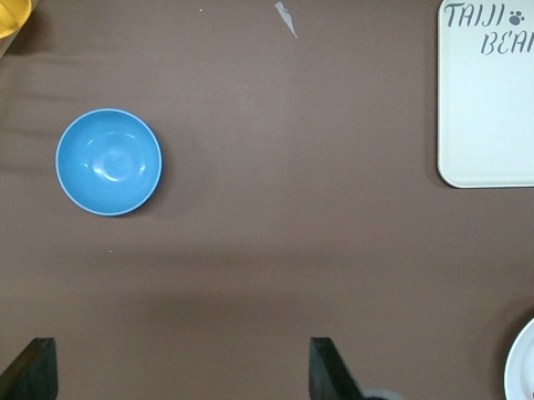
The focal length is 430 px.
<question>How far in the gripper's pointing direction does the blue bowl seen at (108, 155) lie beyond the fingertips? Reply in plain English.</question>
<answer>The approach-axis offset between the TCP and the blue bowl seen at (108, 155) is 41.5 cm.</answer>
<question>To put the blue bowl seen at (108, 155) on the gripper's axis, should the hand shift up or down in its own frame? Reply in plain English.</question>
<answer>In gripper coordinates, the vertical direction toward the blue bowl seen at (108, 155) is up.</answer>
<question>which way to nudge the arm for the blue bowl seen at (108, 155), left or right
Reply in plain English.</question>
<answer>From the hand's current position, the blue bowl seen at (108, 155) is to the left.</answer>
